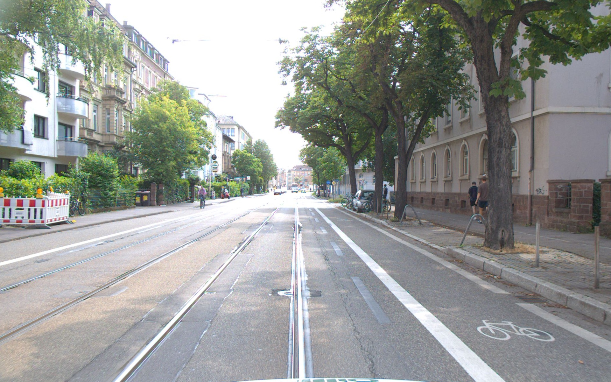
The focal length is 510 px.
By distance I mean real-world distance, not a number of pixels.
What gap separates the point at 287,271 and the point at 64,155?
3319 cm

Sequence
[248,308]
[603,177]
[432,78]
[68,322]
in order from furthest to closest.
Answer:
1. [432,78]
2. [603,177]
3. [248,308]
4. [68,322]

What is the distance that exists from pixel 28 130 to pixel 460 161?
81.1ft

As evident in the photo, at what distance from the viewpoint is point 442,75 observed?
21226 millimetres

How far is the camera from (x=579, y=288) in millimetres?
7737

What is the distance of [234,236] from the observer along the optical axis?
1630cm

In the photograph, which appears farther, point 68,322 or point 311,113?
point 311,113

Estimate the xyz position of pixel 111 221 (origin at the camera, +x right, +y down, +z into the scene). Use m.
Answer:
(-9.07, 1.44, 23.47)

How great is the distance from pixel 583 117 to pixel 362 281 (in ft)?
45.2

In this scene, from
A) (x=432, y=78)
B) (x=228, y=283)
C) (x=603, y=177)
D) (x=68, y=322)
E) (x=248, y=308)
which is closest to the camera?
(x=68, y=322)

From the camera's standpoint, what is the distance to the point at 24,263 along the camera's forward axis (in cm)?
1066

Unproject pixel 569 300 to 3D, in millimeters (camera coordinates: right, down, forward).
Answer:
(3751, 1559, 7437)

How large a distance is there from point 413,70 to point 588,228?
30.1 feet

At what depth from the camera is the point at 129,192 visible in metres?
34.2

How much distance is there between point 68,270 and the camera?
31.7 feet

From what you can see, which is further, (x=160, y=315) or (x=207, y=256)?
(x=207, y=256)

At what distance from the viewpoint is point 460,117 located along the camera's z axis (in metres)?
28.2

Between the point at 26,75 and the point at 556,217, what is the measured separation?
30.3 meters

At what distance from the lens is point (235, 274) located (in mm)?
9239

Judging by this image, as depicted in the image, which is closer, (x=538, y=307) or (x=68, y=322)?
(x=68, y=322)

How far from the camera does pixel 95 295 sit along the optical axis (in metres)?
7.46

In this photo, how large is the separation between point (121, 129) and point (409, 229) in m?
35.3

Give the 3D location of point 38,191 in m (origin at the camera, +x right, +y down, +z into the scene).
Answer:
(-11.66, 0.14, 21.99)
